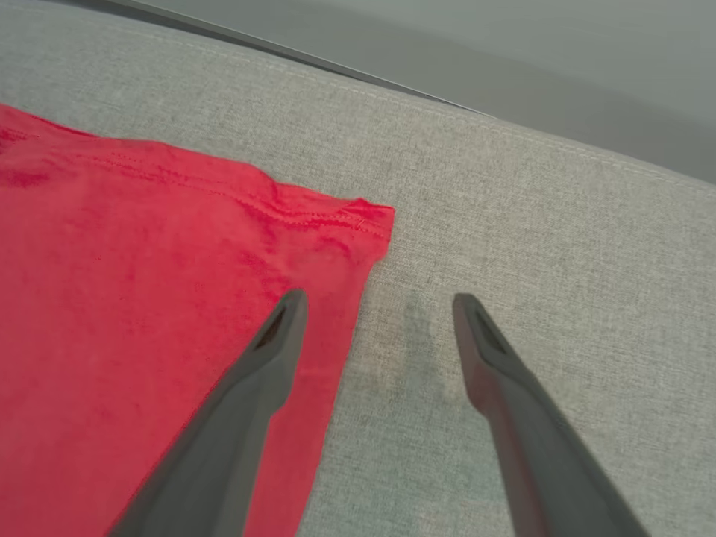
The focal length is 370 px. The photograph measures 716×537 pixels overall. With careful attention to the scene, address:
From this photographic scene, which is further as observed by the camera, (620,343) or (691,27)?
(691,27)

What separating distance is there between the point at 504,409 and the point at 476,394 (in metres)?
0.01

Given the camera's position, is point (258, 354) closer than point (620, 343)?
Yes

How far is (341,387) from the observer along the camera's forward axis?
0.530 feet

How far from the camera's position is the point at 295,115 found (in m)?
0.19

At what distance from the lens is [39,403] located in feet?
0.49

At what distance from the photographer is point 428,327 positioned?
0.549ft

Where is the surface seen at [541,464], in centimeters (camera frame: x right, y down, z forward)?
(3.1, 3.3, 6.1)

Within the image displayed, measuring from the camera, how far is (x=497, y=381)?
0.08 metres

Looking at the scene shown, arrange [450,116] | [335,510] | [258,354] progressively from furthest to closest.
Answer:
[450,116] → [335,510] → [258,354]

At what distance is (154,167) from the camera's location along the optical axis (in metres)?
0.17

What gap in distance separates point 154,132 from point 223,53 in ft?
0.19

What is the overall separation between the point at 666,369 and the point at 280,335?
190mm

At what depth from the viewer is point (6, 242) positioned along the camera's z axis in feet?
0.53

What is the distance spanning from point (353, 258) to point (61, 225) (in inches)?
5.18

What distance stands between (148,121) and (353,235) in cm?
11.6

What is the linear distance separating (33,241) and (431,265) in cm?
17.9

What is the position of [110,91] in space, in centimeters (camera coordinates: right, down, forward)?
(-12.5, -8.9, 18.3)

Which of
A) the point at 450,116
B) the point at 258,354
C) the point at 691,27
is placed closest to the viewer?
the point at 258,354

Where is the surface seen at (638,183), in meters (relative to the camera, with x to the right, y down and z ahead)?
(0.149, -0.045, 0.190)

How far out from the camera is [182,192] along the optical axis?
0.17 m

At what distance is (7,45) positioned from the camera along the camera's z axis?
18.7 cm
